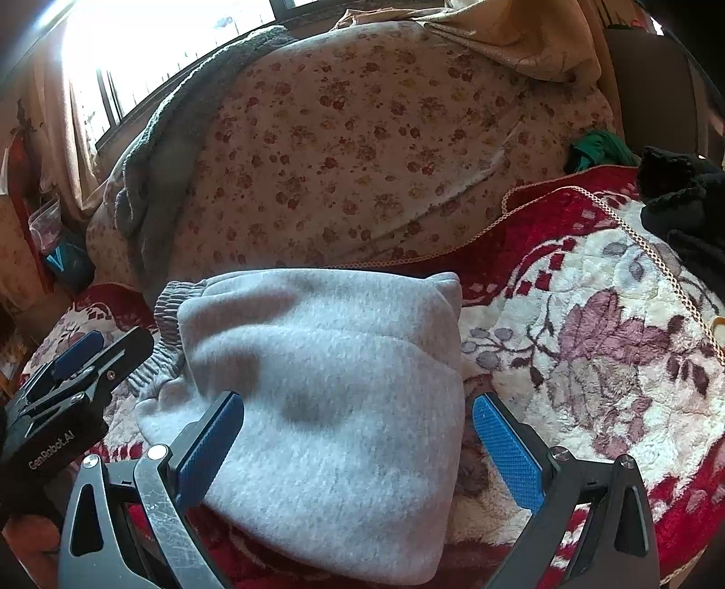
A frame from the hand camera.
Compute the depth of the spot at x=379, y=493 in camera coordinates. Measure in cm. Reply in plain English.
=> About 11.4cm.
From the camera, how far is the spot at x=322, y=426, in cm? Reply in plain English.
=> 14.6cm, roughly.
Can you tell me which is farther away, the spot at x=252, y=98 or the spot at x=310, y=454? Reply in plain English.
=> The spot at x=252, y=98 is further.
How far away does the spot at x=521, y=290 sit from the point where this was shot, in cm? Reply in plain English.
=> The depth is 32.9cm.
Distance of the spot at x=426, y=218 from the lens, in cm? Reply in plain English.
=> About 44.6cm.
